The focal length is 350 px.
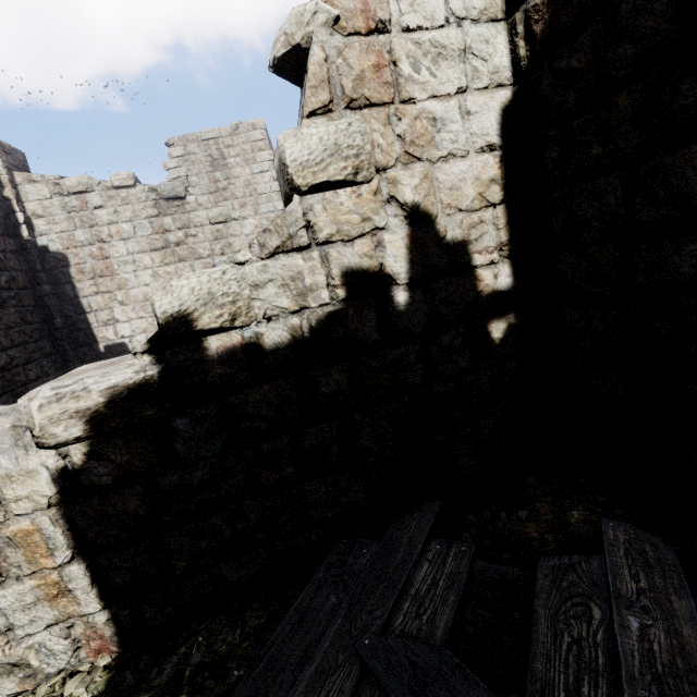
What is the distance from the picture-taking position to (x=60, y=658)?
279cm

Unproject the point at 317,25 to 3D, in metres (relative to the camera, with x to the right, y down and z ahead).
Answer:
(-0.23, -2.36, 2.55)

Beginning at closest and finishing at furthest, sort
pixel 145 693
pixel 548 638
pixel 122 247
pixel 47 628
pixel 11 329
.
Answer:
pixel 548 638 < pixel 145 693 < pixel 47 628 < pixel 11 329 < pixel 122 247

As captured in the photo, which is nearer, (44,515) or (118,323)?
(44,515)

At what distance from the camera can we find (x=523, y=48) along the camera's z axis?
2.79 metres

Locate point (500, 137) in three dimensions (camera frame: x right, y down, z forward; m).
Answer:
(1.32, -1.83, 3.02)

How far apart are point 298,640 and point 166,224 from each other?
37.4 feet

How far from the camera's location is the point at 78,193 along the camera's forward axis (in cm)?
1008

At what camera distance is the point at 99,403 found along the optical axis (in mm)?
2514

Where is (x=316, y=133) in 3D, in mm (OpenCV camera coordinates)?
(-242, -1618, 2621)

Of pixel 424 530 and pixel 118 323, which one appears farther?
pixel 118 323

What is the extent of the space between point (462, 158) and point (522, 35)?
987 mm

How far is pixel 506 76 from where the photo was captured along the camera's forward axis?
116 inches

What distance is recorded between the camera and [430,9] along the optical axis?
107 inches

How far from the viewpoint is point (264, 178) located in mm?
15289

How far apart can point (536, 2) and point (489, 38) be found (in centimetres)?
36

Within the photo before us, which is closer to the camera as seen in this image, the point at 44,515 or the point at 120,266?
the point at 44,515

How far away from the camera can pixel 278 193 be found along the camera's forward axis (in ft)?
50.7

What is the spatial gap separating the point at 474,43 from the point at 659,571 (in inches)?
157

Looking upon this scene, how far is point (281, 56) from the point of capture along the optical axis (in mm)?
2748

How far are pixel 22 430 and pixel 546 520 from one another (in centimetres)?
417

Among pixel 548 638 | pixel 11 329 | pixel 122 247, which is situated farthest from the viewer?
pixel 122 247

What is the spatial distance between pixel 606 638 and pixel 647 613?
0.28m
